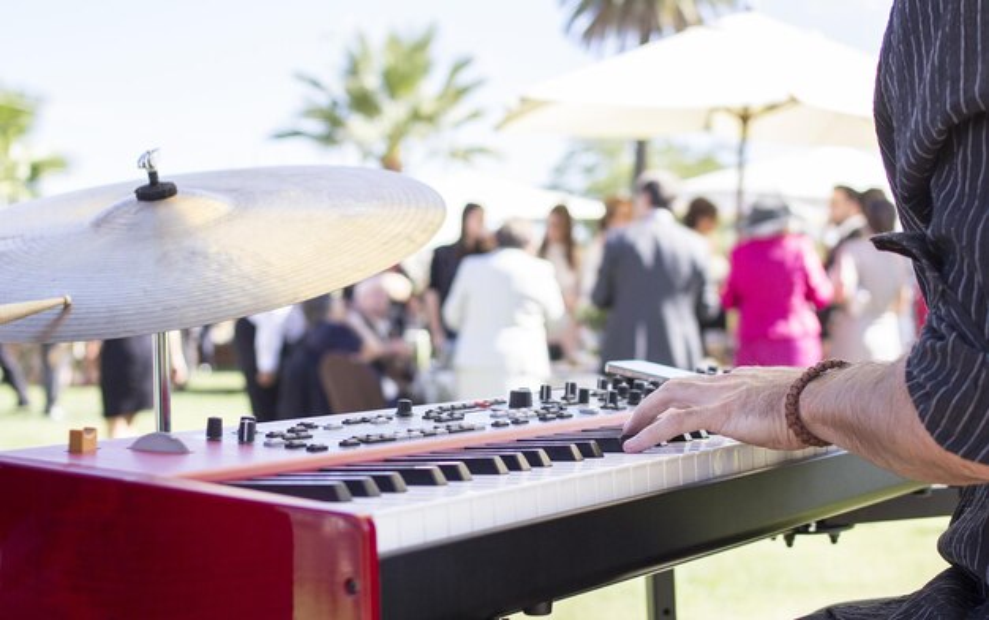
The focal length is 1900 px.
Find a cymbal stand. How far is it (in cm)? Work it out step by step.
Pixel: (161, 405)
Opposite edges: (161, 453), (163, 332)
Apparent size = √((163 - 161)² + (453 - 332)²) = 121 px
Actual size ≈ 18.8 cm
Depth = focal length · actual size / apparent size = 1900 · 18.8 / 121 = 295.2 cm
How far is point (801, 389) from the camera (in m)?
2.553
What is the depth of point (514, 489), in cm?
231.5
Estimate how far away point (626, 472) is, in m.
2.487
